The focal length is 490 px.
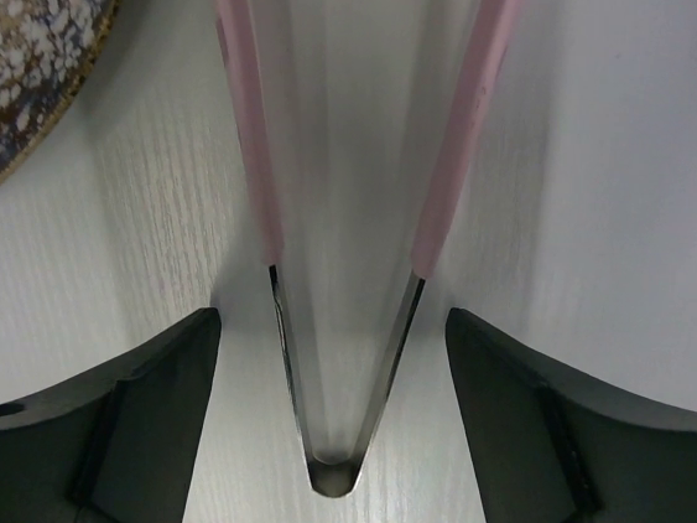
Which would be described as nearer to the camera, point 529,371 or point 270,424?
point 529,371

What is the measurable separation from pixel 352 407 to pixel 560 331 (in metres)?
0.070

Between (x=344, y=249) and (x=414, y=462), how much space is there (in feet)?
0.267

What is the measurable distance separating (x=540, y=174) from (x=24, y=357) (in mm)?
168

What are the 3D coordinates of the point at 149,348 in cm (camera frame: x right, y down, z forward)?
(-4.5, 2.0, 10.8)

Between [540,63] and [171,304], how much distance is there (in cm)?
12.3

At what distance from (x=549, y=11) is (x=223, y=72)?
8.3cm

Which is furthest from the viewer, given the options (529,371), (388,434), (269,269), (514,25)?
(388,434)

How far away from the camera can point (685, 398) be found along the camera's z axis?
160mm

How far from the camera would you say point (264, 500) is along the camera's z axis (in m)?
0.174

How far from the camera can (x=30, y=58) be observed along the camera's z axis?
111 mm

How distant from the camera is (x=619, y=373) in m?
0.156

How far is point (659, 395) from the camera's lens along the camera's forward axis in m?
0.160

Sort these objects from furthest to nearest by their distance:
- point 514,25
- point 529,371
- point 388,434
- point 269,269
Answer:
point 388,434 → point 269,269 → point 514,25 → point 529,371

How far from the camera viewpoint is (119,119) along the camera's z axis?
12.8 centimetres

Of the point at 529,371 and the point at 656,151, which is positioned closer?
the point at 529,371

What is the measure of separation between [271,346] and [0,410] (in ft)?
0.274

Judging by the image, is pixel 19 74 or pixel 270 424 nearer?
pixel 19 74

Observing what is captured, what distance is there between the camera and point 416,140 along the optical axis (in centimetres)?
13.0

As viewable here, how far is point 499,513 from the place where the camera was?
0.108 m

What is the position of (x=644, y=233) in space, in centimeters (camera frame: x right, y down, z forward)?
(8.5, -0.8, 14.0)

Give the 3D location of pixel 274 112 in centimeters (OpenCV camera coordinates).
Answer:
(-2.0, -4.0, 12.8)

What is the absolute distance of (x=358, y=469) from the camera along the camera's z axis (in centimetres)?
16.9
